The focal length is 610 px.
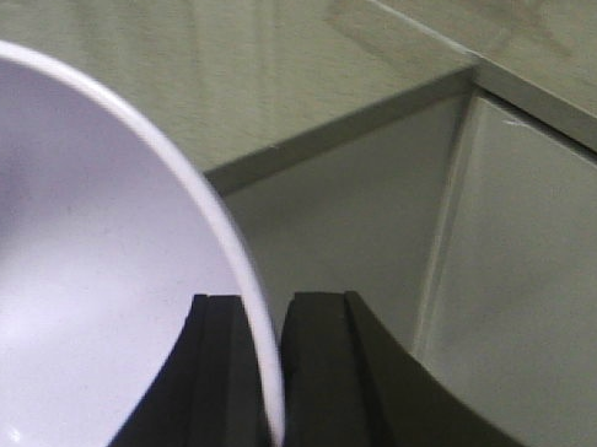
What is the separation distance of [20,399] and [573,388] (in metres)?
0.867

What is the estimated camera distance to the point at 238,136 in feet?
2.227

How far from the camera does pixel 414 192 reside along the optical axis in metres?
0.860

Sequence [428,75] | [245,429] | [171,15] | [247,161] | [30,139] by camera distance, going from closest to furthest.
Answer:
1. [245,429]
2. [30,139]
3. [247,161]
4. [428,75]
5. [171,15]

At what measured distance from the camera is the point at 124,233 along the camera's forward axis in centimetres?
14.9

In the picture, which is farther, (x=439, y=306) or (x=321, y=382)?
(x=439, y=306)

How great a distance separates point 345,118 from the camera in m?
0.707

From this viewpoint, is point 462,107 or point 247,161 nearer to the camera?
point 247,161

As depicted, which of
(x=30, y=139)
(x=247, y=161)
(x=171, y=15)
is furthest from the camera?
(x=171, y=15)

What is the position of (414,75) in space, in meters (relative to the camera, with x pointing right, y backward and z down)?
(0.145, -0.756, -0.184)

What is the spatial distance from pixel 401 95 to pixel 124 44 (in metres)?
0.395

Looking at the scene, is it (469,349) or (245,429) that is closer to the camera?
(245,429)

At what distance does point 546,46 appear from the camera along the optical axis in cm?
77.0

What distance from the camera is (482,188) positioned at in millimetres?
852

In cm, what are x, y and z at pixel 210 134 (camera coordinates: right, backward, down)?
(-9.9, -68.3, -10.0)

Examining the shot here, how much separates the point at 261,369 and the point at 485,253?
859mm

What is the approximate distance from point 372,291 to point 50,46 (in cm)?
59.6

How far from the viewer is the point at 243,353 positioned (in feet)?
0.313

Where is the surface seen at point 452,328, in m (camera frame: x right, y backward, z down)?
(0.259, -1.060, 0.176)

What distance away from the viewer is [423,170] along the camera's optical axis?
0.837 meters

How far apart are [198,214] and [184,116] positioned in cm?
59.9

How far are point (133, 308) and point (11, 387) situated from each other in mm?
38

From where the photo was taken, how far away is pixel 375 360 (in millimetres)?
92
